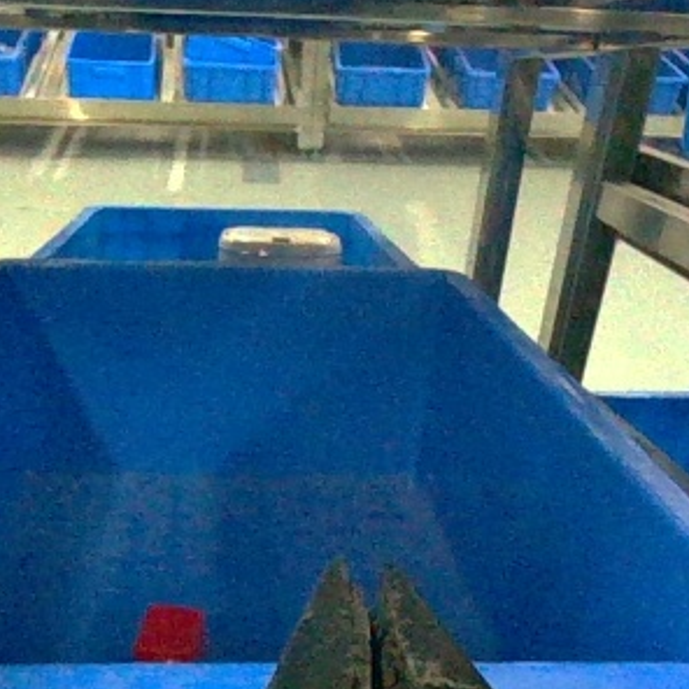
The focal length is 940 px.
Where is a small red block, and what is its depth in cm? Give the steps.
Position in the image: (171, 634)
Edge pixels: (138, 633), (206, 633)
Span in the image = 206 - 138 = 68 px
Actual span ≈ 3.5 cm
Depth = focal length · actual span / span in the image = 940 · 3.5 / 68 = 48.4 cm
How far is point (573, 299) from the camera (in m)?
1.095
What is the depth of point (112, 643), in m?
0.541
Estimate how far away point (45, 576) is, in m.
0.601
